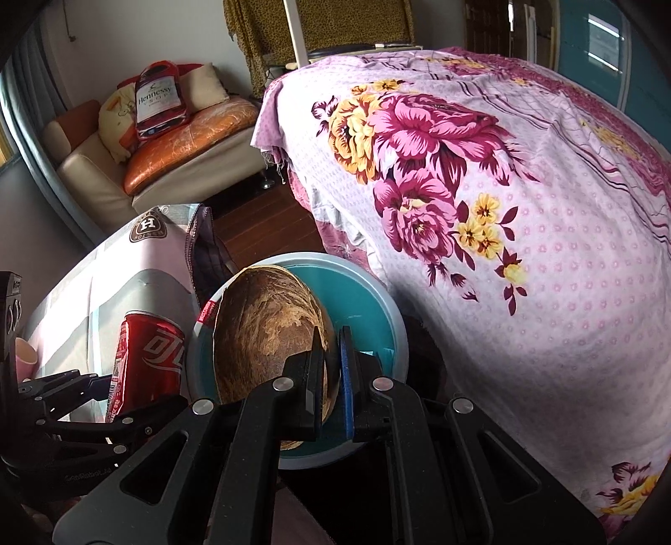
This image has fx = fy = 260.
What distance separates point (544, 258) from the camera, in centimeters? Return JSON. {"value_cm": 13.8}
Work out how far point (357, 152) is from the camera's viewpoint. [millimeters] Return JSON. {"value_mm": 295}
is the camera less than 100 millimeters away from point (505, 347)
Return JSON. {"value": false}
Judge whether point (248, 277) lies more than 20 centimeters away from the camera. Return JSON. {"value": false}
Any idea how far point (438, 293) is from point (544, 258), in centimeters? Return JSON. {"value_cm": 14.0}
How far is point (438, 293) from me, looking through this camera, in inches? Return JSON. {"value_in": 10.6}
